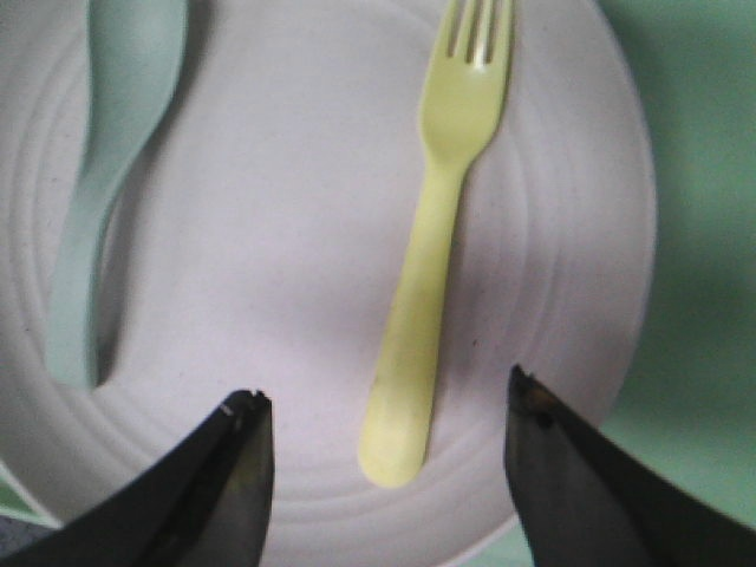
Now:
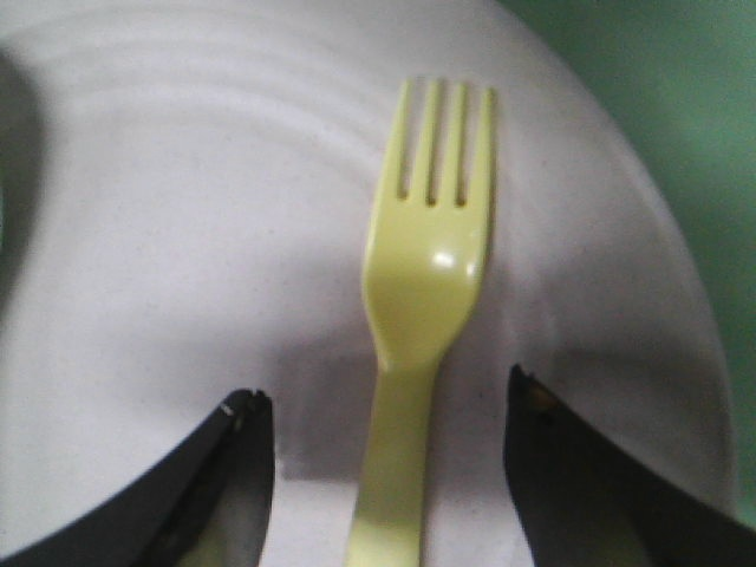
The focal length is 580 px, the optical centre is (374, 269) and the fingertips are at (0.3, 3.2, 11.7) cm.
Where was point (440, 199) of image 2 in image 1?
[474, 58]
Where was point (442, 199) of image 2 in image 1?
[476, 58]
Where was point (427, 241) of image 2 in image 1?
[463, 84]
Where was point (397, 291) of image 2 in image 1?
[442, 119]
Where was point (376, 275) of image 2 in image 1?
[428, 108]
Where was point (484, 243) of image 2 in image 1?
[502, 89]
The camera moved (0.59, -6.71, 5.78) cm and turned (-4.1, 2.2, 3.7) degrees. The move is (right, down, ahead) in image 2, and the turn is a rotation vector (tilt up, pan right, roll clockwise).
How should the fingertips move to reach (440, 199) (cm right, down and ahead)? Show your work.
Same point in image 1: (474, 58)
Lens distortion: small
Without the rotation = (474, 58) rotated by (4.1, -2.2, -3.7) degrees = (438, 5)
Disparity in y = 5 − 199 = -194 px
Pixels from centre = 5 − 269 = -264 px
Depth = (focal length × move down − pixels from centre × move ahead) ÷ disparity = (580 × (-6.71) − (-264) × 5.78) ÷ (-194) = (-3891.8 − (-1525.92)) ÷ (-194) = -2365.88 ÷ (-194) = 12.2 cm
Right of the camera = (x − centre x) × depth ÷ focal length = (440 − 374) × 12.2 ÷ 580 = 1.4 cm
Down from the camera = (y − centre y) × depth ÷ focal length = (199 − 269) × 12.2 ÷ 580 = -1.5 cm
Offset = (right, down, depth) − fingertips = (1.4, -1.5, 12.2) − (0.3, 3.2, 11.7) = (1.1, -4.7, 0.5) cm
Is that point where the fingertips would close? no
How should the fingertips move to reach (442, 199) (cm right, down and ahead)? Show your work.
Same point in image 1: (476, 58)
Lens distortion: small
Without the rotation = (476, 58) rotated by (4.1, -2.2, -3.7) degrees = (440, 5)
Disparity in y = 5 − 199 = -194 px
Pixels from centre = 5 − 269 = -264 px
Depth = (focal length × move down − pixels from centre × move ahead) ÷ disparity = (580 × (-6.71) − (-264) × 5.78) ÷ (-194) = (-3891.8 − (-1525.92)) ÷ (-194) = -2365.88 ÷ (-194) = 12.2 cm
Right of the camera = (x − centre x) × depth ÷ focal length = (442 − 374) × 12.2 ÷ 580 = 1.4 cm
Down from the camera = (y − centre y) × depth ÷ focal length = (199 − 269) × 12.2 ÷ 580 = -1.5 cm
Offset = (right, down, depth) − fingertips = (1.4, -1.5, 12.2) − (0.3, 3.2, 11.7) = (1.1, -4.7, 0.5) cm
Is that point where the fingertips would close? no
